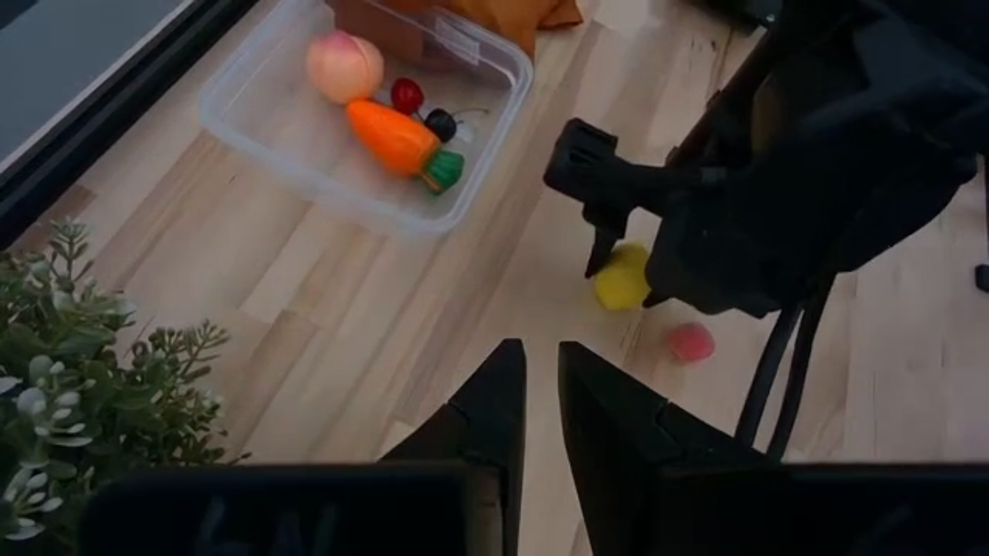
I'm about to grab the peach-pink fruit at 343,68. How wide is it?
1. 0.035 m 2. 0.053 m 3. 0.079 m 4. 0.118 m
2
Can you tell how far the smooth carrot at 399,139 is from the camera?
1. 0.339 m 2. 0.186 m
1
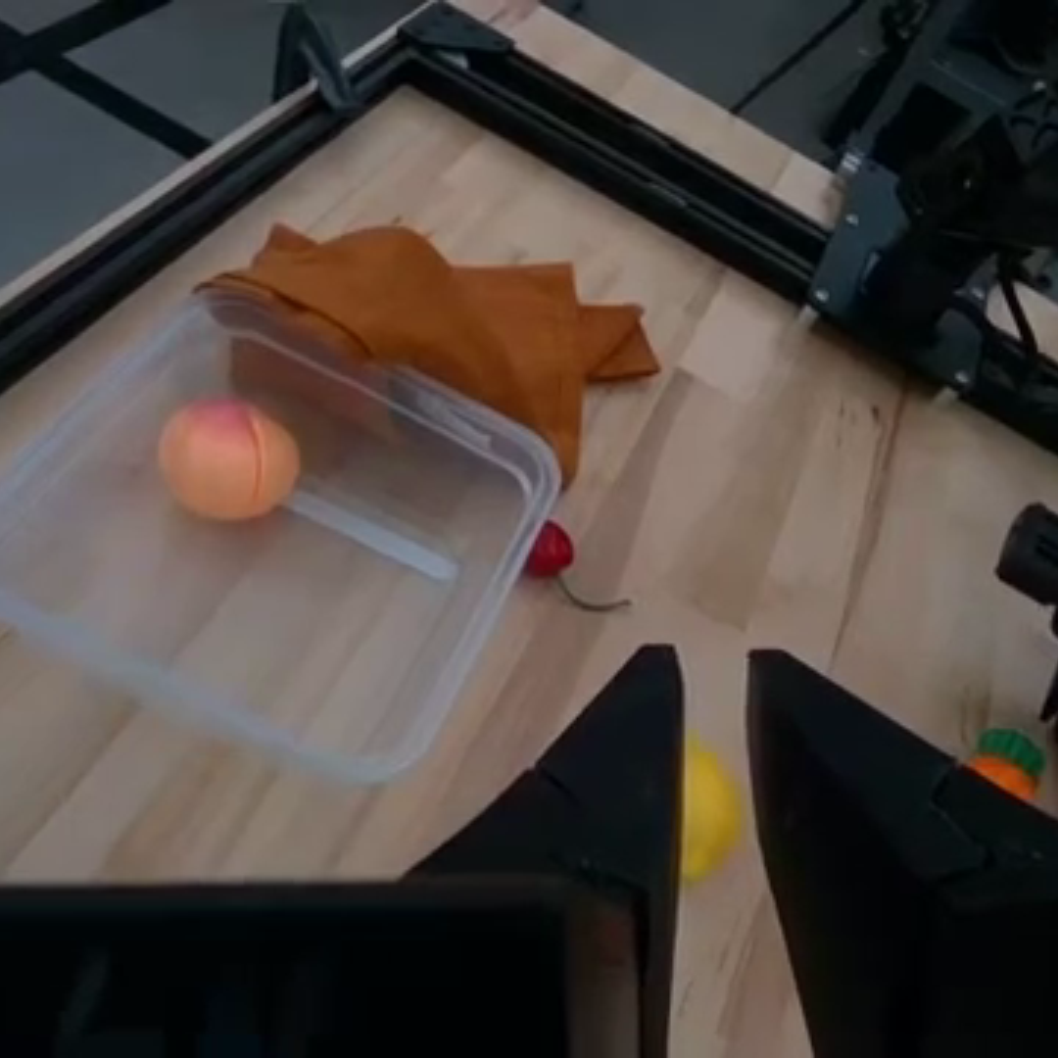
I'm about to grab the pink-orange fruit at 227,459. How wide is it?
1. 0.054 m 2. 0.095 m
1
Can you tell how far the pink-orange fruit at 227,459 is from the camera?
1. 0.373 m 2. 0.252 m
1
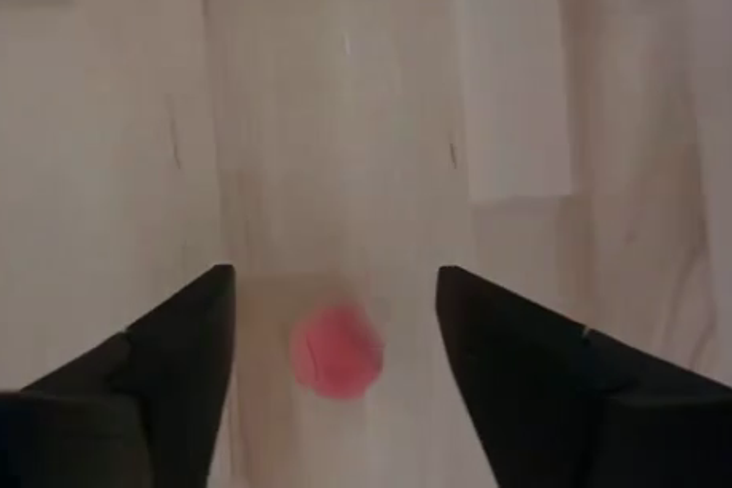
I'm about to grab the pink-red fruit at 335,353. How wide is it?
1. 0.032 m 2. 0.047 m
1
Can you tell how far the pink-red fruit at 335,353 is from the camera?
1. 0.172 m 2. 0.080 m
1
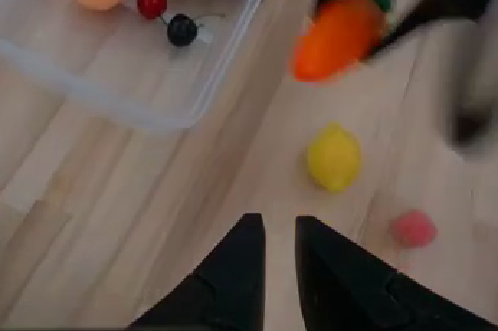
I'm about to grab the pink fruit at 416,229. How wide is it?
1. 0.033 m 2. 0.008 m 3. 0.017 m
1
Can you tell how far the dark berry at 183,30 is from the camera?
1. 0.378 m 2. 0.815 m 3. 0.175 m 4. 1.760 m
1
